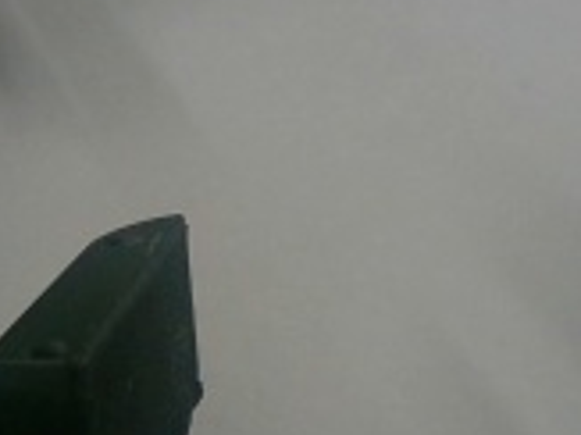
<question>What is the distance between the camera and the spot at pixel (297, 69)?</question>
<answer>I'd say 27.0cm.</answer>
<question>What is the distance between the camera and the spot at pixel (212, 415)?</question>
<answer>I'd say 21.4cm.</answer>
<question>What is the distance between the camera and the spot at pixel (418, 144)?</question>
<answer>I'd say 23.5cm.</answer>
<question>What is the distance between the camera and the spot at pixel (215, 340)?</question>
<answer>I'd say 22.6cm.</answer>
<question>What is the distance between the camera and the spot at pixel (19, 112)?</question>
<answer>I'd say 31.2cm.</answer>
